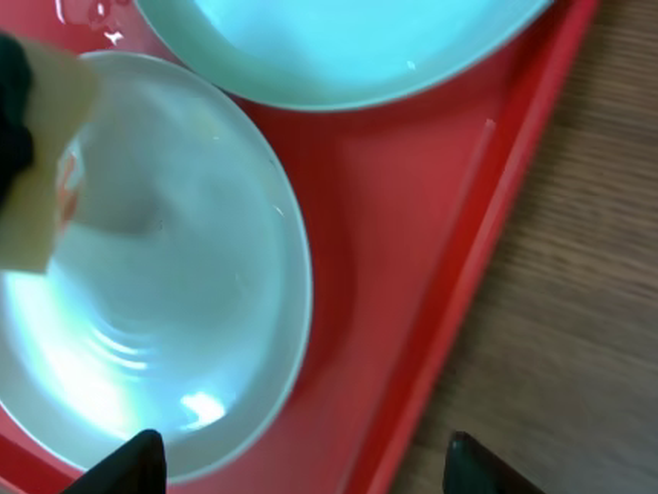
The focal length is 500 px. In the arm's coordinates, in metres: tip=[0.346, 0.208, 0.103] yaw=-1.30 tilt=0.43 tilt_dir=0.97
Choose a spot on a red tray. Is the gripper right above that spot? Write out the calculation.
Red tray: pixel (406, 169)
Where the gripper would land: (382, 334)
Gap right in the image ≈ 0.008 m
Gap up in the image ≈ 0.064 m
Image right, in the arm's axes = (cos(yaw), sin(yaw)) = (cos(-1.30), sin(-1.30)) = (0.267, -0.964)
Image up, in the arm's axes = (-sin(yaw), cos(yaw)) = (0.964, 0.267)
Move = gap right × image right + gap up × image up = 0.008 × (0.267, -0.964) + 0.064 × (0.964, 0.267) = (0.064, 0.009) m
Goal = tip + move = (0.346, 0.208) + (0.064, 0.009) = (0.410, 0.217) m
Length of the move = √(0.064² + 0.009²) = 0.065 m
Lined up (within 0.02 m)? 0.065 ≥ 0.02, so no
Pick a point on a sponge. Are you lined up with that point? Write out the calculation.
Sponge: pixel (31, 86)
Where the gripper would land: (382, 334)
Gap right in the image ≈ -0.120 m
Gap up in the image ≈ 0.091 m
Image right, in the arm's axes = (cos(yaw), sin(yaw)) = (cos(-1.30), sin(-1.30)) = (0.267, -0.964)
Image up, in the arm's axes = (-sin(yaw), cos(yaw)) = (0.964, 0.267)
Move = gap right × image right + gap up × image up = -0.120 × (0.267, -0.964) + 0.091 × (0.964, 0.267) = (0.056, 0.140) m
Goal = tip + move = (0.346, 0.208) + (0.056, 0.140) = (0.402, 0.348) m
Length of the move = √(0.056² + 0.140²) = 0.151 m
Lined up (within 0.02 m)? 0.151 ≥ 0.02, so no
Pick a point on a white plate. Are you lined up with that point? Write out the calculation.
White plate: pixel (133, 343)
Where the gripper would land: (382, 334)
Gap right in the image ≈ -0.116 m
Gap up in the image ≈ -0.013 m
Image right, in the arm's axes = (cos(yaw), sin(yaw)) = (cos(-1.30), sin(-1.30)) = (0.267, -0.964)
Image up, in the arm's axes = (-sin(yaw), cos(yaw)) = (0.964, 0.267)
Move = gap right × image right + gap up × image up = -0.116 × (0.267, -0.964) + (-0.013) × (0.964, 0.267) = (-0.044, 0.108) m
Goal = tip + move = (0.346, 0.208) + (-0.044, 0.108) = (0.302, 0.316) m
Length of the move = √((-0.044)² + 0.108²) = 0.117 m
Lined up (within 0.02 m)? 0.117 ≥ 0.02, so no
